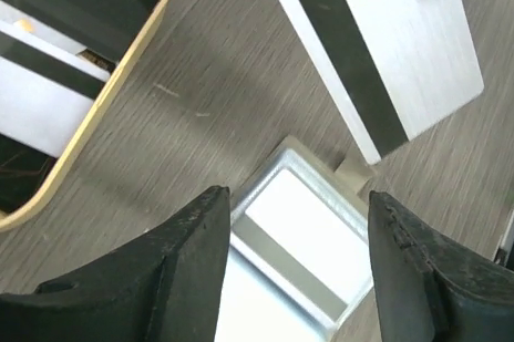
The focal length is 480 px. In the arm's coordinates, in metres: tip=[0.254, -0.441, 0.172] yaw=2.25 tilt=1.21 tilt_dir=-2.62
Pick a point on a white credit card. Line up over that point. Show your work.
White credit card: pixel (379, 20)
Going straight down, the gripper lands at: (205, 243)
Gap right in the image ≈ 0.016 m
Gap up in the image ≈ 0.052 m
Image right, in the arm's axes = (cos(yaw), sin(yaw)) = (cos(2.25), sin(2.25)) = (-0.628, 0.778)
Image up, in the arm's axes = (-sin(yaw), cos(yaw)) = (-0.778, -0.628)
Move = gap right × image right + gap up × image up = 0.016 × (-0.628, 0.778) + 0.052 × (-0.778, -0.628) = (-0.051, -0.020) m
Goal = tip + move = (0.254, -0.441) + (-0.051, -0.020) = (0.203, -0.461) m
Length of the move = √((-0.051)² + (-0.020)²) = 0.055 m
Lined up to begin with (within 0.02 m)? 0.055 ≥ 0.02, so no
